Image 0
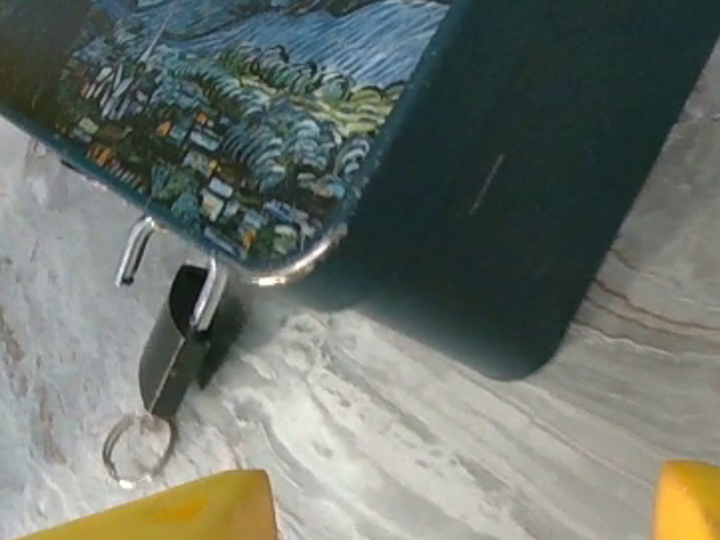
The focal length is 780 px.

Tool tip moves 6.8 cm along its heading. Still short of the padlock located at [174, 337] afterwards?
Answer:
yes
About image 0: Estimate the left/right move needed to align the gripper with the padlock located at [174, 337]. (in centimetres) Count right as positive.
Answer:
-7.5
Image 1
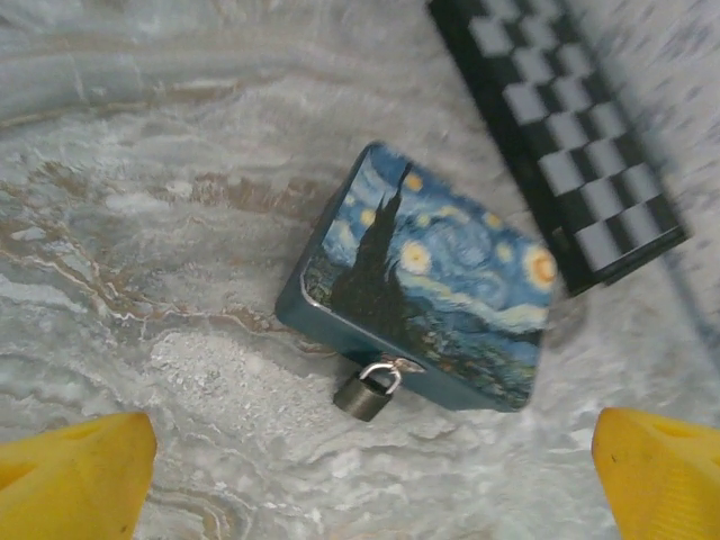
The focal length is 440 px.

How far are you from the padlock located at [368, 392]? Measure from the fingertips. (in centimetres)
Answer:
20.9
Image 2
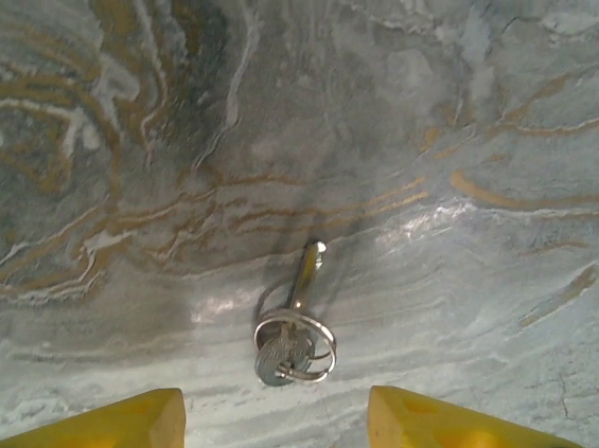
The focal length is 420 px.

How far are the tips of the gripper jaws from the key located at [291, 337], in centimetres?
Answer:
1.8
